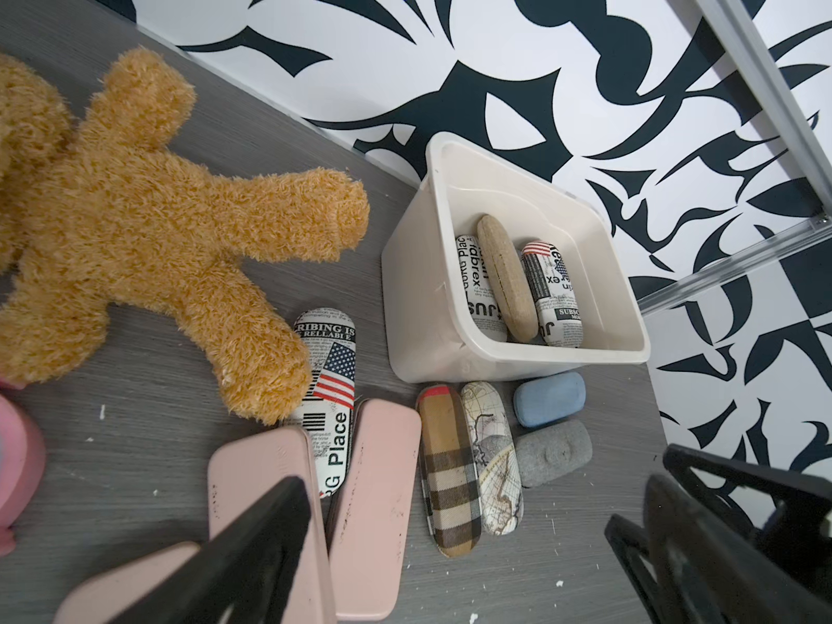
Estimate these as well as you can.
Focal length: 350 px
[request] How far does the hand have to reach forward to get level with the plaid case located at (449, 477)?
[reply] 7.1 in.
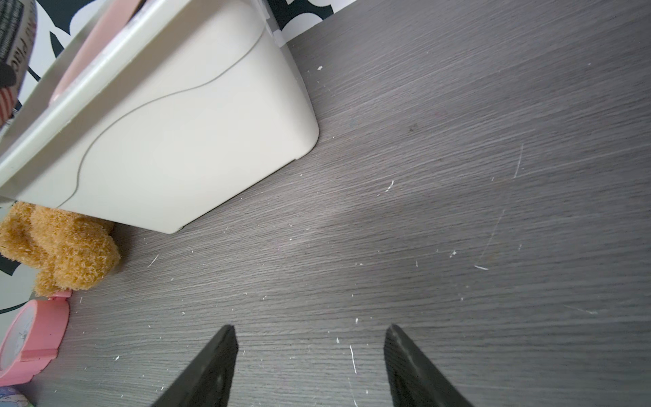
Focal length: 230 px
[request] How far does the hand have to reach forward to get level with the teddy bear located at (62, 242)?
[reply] 8.2 in.
